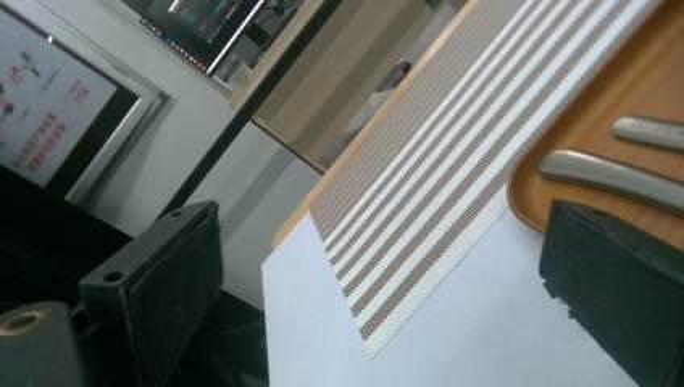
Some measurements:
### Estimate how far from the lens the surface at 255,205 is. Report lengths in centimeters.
Approximately 143.1 centimeters.

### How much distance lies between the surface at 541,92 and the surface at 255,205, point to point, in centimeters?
Approximately 129.8 centimeters.

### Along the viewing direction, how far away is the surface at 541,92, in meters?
Approximately 0.234 meters.

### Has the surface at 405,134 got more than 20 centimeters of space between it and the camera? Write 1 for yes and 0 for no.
1

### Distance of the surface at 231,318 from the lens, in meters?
Approximately 1.286 meters.

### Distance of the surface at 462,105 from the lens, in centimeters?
Approximately 30.0 centimeters.

